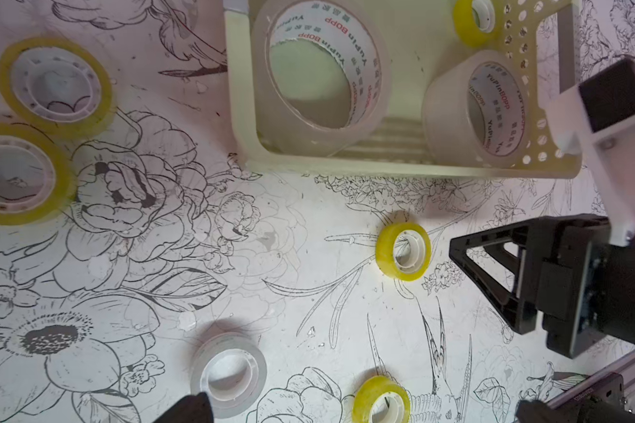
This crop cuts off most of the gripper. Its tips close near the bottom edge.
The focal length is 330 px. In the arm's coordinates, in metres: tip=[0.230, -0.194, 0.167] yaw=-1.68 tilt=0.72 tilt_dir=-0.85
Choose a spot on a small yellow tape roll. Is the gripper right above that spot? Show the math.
Small yellow tape roll: pixel (381, 399)
Spot straight below the gripper: (249, 314)
Offset right in the picture ≈ 0.113 m
Offset up in the picture ≈ -0.082 m
Picture right, in the arm's axes = (cos(yaw), sin(yaw)) = (cos(-1.68), sin(-1.68)) = (-0.109, -0.994)
Picture up, in the arm's axes = (-sin(yaw), cos(yaw)) = (0.994, -0.109)
Move = offset right × picture right + offset up × picture up = 0.113 × (-0.109, -0.994) + (-0.082) × (0.994, -0.109) = (-0.094, -0.103) m
Goal = tip + move = (0.230, -0.194) + (-0.094, -0.103) = (0.136, -0.297) m
Distance to move = √((-0.094)² + (-0.103)²) = 0.139 m
Lined up (within 0.02 m)? 0.139 ≥ 0.02, so no
